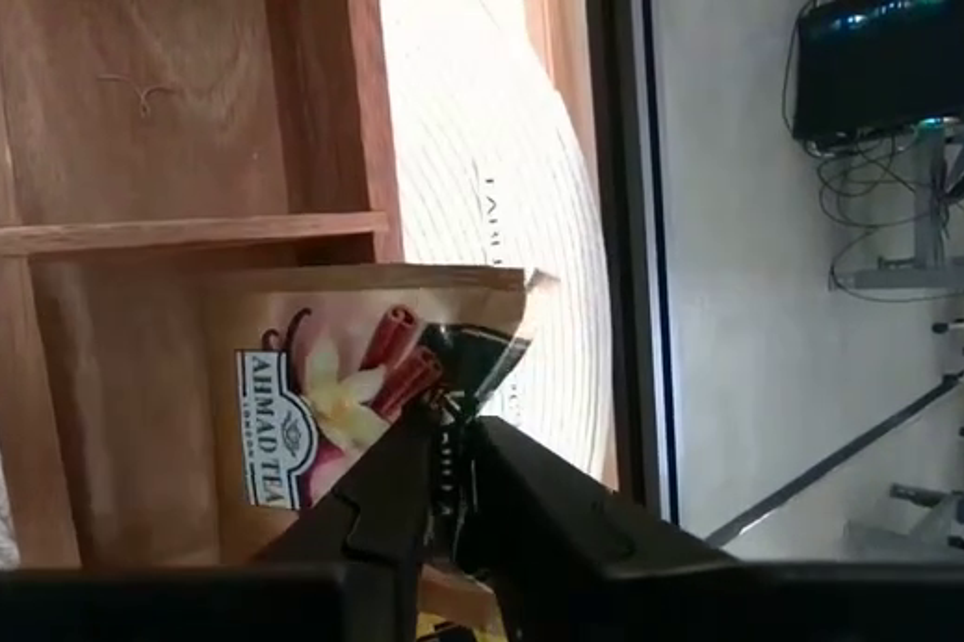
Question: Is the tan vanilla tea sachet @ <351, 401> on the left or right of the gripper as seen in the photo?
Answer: Left.

